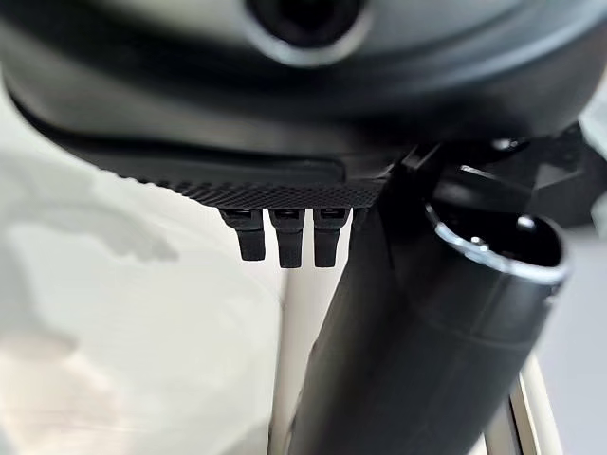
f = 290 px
Q: Of point x=338, y=312 and point x=124, y=85, which one is farther from the camera?
A: Point x=338, y=312
